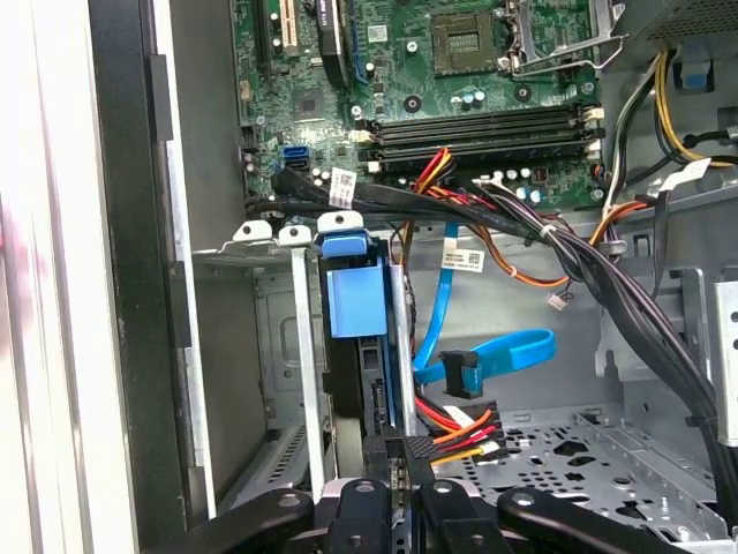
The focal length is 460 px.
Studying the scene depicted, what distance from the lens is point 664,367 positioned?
0.648 ft

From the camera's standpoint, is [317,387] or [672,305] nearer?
[317,387]

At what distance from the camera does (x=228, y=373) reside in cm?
25.4

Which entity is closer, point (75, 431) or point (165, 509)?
point (165, 509)

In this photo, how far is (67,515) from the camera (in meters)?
0.346

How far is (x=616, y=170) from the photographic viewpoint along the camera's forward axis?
29.8 cm

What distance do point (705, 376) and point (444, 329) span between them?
162mm

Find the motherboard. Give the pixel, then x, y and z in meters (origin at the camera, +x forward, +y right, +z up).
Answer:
[381, 70], at (0.312, 0.010, 0.145)

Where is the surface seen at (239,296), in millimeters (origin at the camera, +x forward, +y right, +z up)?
(294, -81, -9)

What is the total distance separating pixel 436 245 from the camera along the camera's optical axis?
329 millimetres

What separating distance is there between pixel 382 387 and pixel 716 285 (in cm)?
12.9

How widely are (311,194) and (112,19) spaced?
4.65 inches

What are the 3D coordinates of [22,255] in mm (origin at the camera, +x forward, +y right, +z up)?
(345, -262, 20)

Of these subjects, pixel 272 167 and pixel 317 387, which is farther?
pixel 272 167

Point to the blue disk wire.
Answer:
(489, 347)

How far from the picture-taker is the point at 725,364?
16.5 centimetres

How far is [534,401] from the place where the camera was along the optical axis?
0.328 meters

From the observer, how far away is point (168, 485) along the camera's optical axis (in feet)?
0.530

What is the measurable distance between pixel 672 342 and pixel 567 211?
129 mm
